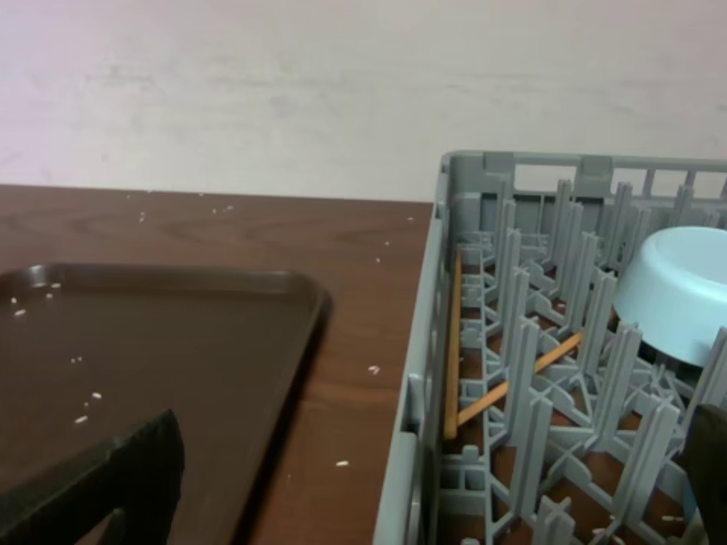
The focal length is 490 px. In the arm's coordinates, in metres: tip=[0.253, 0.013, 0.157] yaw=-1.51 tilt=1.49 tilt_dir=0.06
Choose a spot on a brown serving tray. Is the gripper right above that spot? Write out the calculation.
Brown serving tray: at (179, 339)
Spot straight below the gripper: below the image
Error right in the image: about -0.200 m
Error up in the image: about 0.237 m
Image right, in the arm's axes = (cos(yaw), sin(yaw)) = (cos(-1.51), sin(-1.51)) = (0.061, -0.998)
Image up, in the arm's axes = (-sin(yaw), cos(yaw)) = (0.998, 0.061)
Move = error right * image right + error up * image up = -0.200 * (0.061, -0.998) + 0.237 * (0.998, 0.061) = (0.224, 0.214) m
Goal = tip + move = (0.253, 0.013) + (0.224, 0.214) = (0.477, 0.227) m
Distance to move = sqrt(0.224^2 + 0.214^2) = 0.310 m
Lined up (within 0.02 m)? 0.310 >= 0.02, so no
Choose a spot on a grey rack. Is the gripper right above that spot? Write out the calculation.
Grey rack: at (492, 220)
Spot straight below the gripper: below the image
Error right in the image: about 0.055 m
Error up in the image: about 0.401 m
Image right, in the arm's axes = (cos(yaw), sin(yaw)) = (cos(-1.51), sin(-1.51)) = (0.061, -0.998)
Image up, in the arm's axes = (-sin(yaw), cos(yaw)) = (0.998, 0.061)
Move = error right * image right + error up * image up = 0.055 * (0.061, -0.998) + 0.401 * (0.998, 0.061) = (0.404, -0.030) m
Goal = tip + move = (0.253, 0.013) + (0.404, -0.030) = (0.657, -0.017) m
Distance to move = sqrt(0.404^2 + (-0.030)^2) = 0.405 m
Lined up (within 0.02 m)? 0.405 >= 0.02, so no
